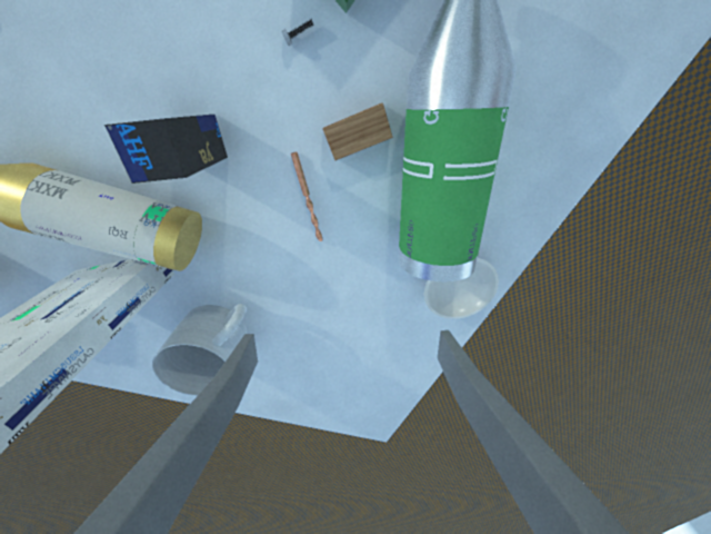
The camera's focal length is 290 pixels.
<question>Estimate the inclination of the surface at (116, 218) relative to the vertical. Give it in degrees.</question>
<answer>54</answer>
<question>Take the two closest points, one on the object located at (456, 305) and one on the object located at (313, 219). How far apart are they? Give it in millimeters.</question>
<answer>114</answer>
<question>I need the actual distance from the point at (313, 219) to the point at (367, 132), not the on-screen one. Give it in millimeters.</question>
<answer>90</answer>
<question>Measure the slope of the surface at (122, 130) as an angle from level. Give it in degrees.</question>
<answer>1</answer>
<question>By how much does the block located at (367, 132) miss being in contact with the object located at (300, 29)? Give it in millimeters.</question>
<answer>57</answer>
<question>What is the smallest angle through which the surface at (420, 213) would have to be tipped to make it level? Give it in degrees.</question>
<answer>47</answer>
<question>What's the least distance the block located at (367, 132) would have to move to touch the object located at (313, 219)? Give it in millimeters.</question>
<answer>28</answer>
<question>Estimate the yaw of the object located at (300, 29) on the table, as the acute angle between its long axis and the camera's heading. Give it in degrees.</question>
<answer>69</answer>
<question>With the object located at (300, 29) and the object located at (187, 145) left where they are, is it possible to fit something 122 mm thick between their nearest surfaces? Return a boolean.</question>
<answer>False</answer>
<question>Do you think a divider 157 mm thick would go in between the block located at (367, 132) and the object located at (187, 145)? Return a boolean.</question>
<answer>False</answer>
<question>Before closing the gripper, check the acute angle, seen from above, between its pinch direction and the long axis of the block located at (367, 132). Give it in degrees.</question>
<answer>21</answer>
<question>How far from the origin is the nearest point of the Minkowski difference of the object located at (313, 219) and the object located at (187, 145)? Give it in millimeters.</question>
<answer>53</answer>
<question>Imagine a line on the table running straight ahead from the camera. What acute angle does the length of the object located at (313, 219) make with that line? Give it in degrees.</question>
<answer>8</answer>
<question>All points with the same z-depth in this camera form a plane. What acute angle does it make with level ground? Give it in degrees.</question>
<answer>30</answer>
